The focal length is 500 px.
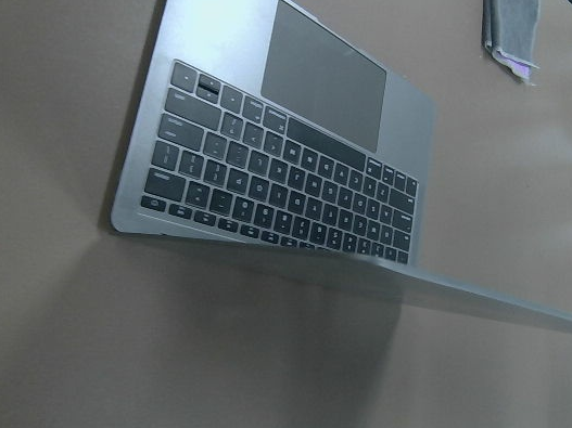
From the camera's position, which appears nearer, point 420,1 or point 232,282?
point 232,282

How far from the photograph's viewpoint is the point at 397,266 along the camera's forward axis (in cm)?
17.7

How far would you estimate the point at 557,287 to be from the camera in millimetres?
723

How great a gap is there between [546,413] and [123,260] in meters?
0.635

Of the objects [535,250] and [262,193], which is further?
[535,250]

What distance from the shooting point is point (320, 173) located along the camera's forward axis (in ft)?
1.356

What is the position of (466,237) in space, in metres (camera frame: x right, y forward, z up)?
(0.206, 0.571, -0.027)

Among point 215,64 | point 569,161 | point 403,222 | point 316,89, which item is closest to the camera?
point 215,64

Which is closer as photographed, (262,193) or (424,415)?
(262,193)

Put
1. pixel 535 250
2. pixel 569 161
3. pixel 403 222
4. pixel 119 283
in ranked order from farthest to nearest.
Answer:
pixel 569 161, pixel 535 250, pixel 403 222, pixel 119 283

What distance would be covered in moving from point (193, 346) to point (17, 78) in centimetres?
19.5

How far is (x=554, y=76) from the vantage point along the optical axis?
0.755 meters

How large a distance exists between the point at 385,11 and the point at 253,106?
212mm

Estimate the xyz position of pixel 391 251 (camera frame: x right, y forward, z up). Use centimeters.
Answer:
(9.8, 46.7, -3.5)

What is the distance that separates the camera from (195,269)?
34.8cm

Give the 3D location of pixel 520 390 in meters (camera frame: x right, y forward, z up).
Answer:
(0.299, 0.634, -0.226)

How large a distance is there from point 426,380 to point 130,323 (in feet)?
1.052

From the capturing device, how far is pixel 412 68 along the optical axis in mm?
521

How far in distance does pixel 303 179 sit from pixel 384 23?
0.204 m

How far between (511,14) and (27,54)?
1.957 feet

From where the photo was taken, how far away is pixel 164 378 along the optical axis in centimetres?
32.9

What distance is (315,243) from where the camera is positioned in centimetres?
40.6

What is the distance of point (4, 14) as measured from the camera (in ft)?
0.919
